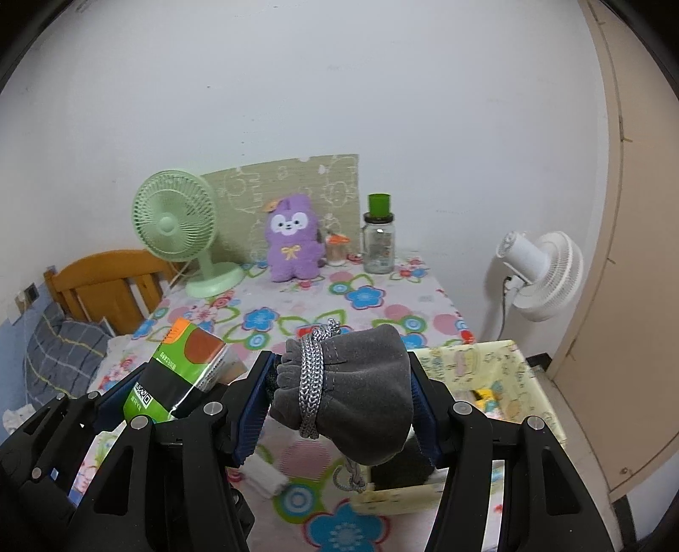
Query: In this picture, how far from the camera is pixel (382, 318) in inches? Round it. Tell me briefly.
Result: It's 19 inches away.
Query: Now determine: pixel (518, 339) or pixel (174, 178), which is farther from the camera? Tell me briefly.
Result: Pixel (518, 339) is farther.
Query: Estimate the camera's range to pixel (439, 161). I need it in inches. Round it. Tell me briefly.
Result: Approximately 24 inches.
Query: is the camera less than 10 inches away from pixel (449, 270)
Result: no
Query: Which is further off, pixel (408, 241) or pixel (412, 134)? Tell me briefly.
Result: Pixel (408, 241) is deeper.
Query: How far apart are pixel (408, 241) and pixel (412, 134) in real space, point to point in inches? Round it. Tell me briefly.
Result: About 12 inches, straight-line.
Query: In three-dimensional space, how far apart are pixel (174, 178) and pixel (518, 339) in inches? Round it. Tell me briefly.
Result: They're about 54 inches apart.
